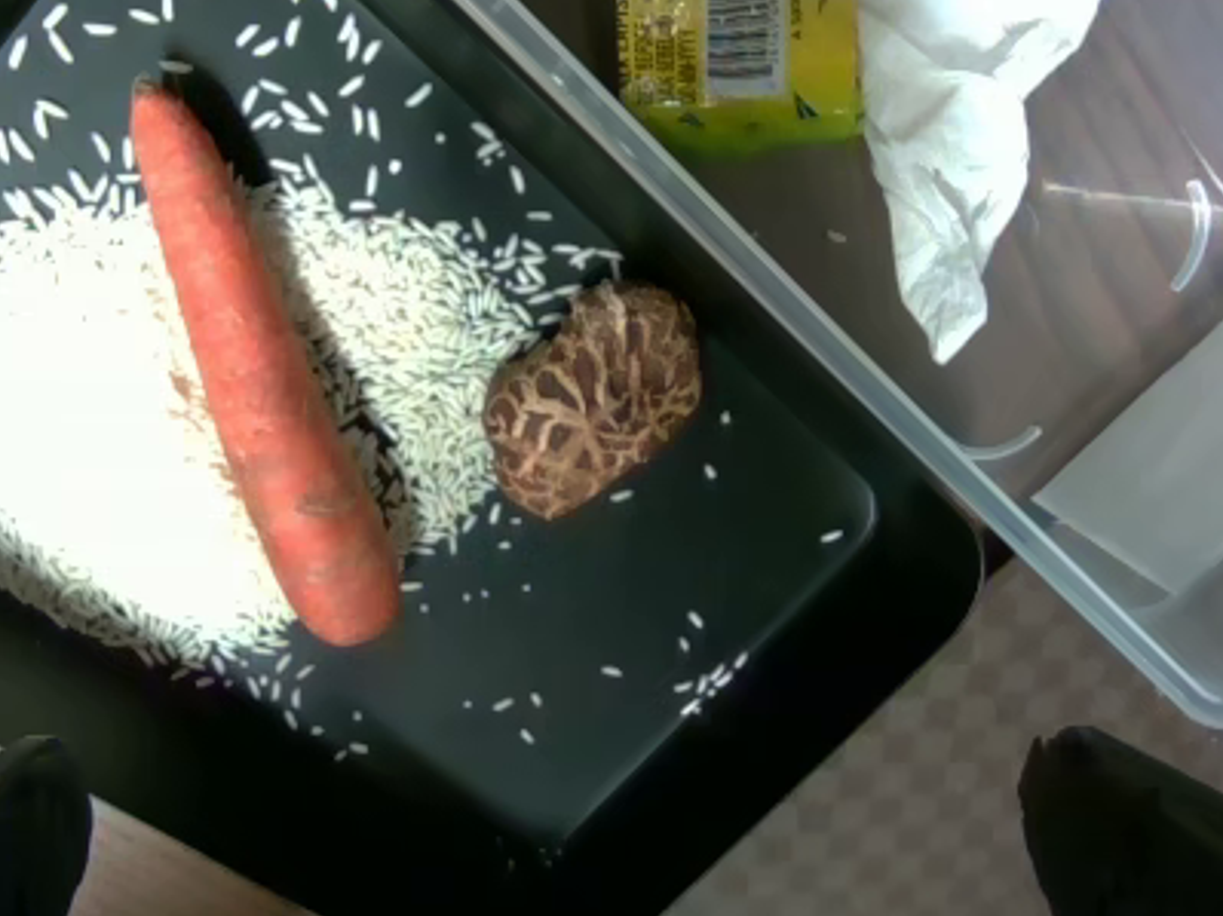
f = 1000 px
If the carrot were pushed to the left in the image, would it end up nearer the photo's centre?
A: yes
B: no
B: no
Which side of centre would the carrot appear on in a copy of this photo wrongly mirrored left-to-right once, right or left?
A: left
B: right
B: right
